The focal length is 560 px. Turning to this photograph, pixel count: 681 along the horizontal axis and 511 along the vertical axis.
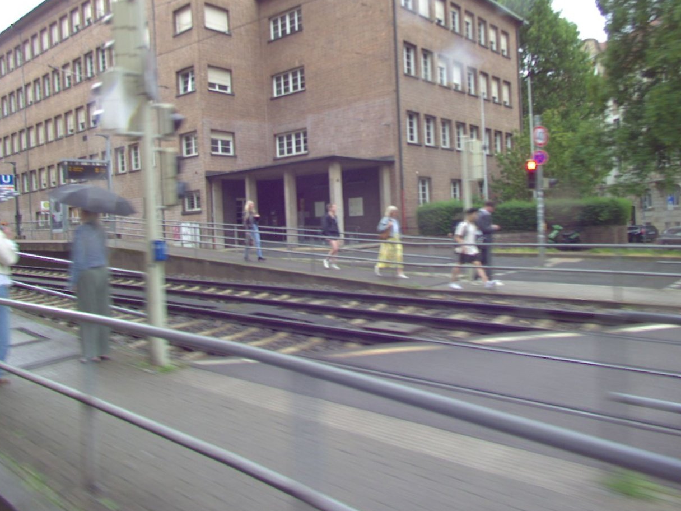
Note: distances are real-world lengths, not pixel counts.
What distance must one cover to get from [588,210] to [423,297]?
18.2m

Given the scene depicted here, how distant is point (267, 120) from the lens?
107 ft

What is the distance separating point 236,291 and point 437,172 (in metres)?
19.0

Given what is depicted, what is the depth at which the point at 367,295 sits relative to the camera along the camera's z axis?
1202 centimetres

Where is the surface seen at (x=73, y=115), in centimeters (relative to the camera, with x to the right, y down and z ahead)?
(-1875, -957, 3832)

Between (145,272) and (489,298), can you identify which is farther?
(489,298)

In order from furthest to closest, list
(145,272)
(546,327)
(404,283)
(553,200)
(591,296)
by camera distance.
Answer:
(553,200) > (404,283) > (591,296) > (546,327) > (145,272)

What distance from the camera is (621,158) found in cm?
1939

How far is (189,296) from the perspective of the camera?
40.7 feet

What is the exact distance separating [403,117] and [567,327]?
20880mm

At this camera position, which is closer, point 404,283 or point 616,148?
point 404,283

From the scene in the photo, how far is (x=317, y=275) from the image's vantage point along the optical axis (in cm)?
1337

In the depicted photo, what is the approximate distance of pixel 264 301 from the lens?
12275 millimetres

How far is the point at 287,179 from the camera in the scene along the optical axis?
1020 inches

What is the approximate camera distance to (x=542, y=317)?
8871 millimetres

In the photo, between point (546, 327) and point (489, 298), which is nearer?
point (546, 327)

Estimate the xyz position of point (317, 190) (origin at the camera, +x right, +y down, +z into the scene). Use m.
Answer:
(-1.24, -3.46, 30.35)

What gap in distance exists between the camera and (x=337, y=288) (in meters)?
12.9

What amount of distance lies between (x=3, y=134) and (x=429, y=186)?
38135mm

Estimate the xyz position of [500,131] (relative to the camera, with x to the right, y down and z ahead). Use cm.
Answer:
(1044, -786, 3649)

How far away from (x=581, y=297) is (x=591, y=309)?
0.32 meters

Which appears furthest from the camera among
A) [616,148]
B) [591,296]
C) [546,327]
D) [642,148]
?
[642,148]

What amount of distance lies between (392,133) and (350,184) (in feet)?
11.3
